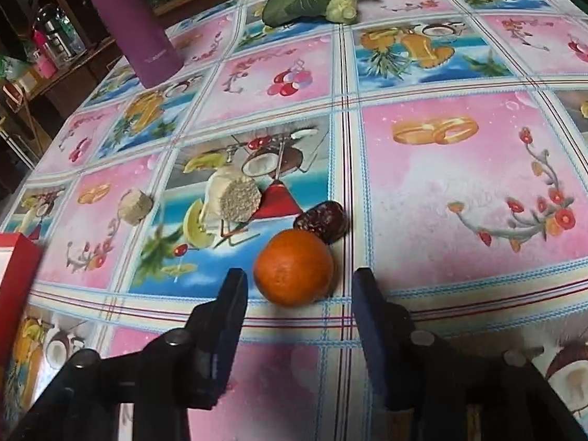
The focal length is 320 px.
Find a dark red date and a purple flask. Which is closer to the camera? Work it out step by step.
Dark red date: at (322, 220), depth ≈ 14.2 cm
Purple flask: at (127, 11), depth ≈ 29.7 cm
Depths: 14.2 < 29.7
Closer to the camera: dark red date
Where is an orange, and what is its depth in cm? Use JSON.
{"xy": [294, 269], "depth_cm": 11.6}
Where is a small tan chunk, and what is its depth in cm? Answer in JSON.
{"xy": [136, 207], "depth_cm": 20.2}
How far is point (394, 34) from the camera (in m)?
0.269
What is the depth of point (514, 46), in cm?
20.9
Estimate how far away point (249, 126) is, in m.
0.234
